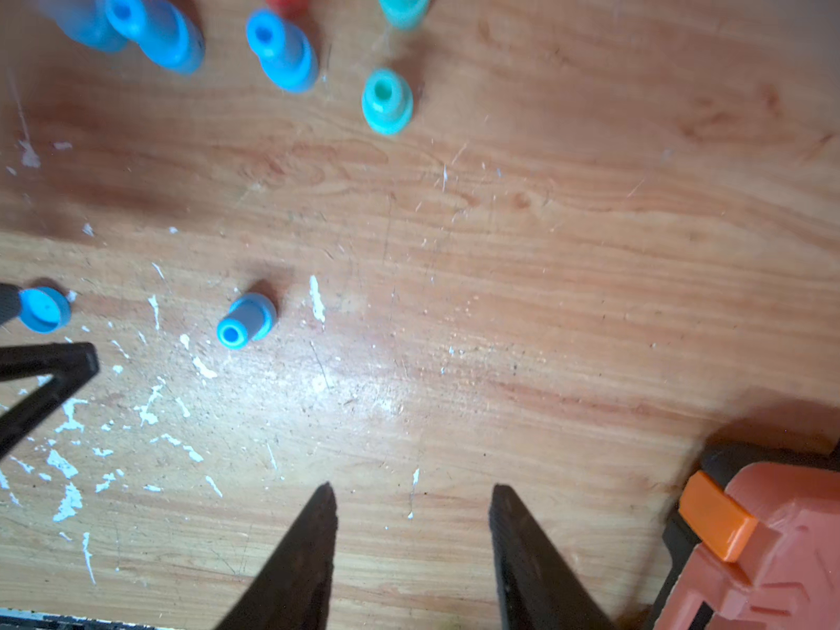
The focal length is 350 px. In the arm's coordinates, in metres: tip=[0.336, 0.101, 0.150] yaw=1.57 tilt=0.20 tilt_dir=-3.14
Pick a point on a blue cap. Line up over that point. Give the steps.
Blue cap: pixel (45, 309)
Spot straight below the gripper: (418, 332)
Error right in the picture ≈ -0.232 m
Error up in the picture ≈ 0.015 m
Picture right, in the arm's axes = (cos(yaw), sin(yaw)) = (cos(1.57), sin(1.57)) = (0.001, 1.000)
Picture up, in the arm's axes = (-sin(yaw), cos(yaw)) = (-1.000, 0.001)
Move = error right × picture right + error up × picture up = -0.232 × (0.001, 1.000) + 0.015 × (-1.000, 0.001) = (-0.015, -0.232) m
New position = tip + move = (0.336, 0.101) + (-0.015, -0.232) = (0.321, -0.131) m
Distance to move = √((-0.015)² + (-0.232)²) = 0.232 m
Lined up already (within 0.02 m)? 0.232 ≥ 0.02, so no
